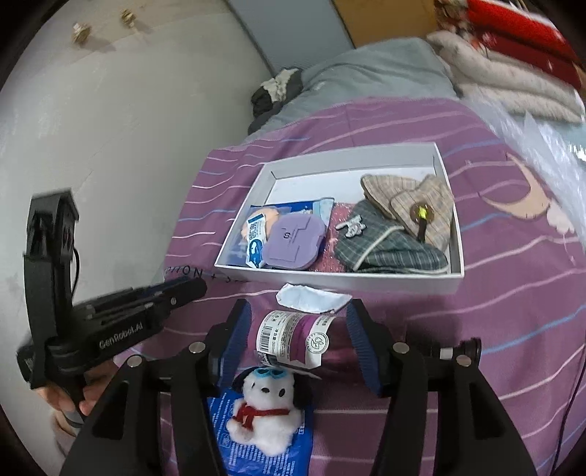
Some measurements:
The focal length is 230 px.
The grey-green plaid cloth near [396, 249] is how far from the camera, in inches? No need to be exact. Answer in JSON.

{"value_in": 7}

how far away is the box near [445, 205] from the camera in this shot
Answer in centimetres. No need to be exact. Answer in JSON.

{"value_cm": 18}

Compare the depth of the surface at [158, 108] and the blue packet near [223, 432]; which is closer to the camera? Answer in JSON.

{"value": "blue packet near [223, 432]"}

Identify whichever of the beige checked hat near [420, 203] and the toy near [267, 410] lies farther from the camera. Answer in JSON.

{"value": "beige checked hat"}

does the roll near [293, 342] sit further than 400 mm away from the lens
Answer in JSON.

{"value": false}

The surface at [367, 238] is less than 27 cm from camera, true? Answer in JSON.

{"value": true}

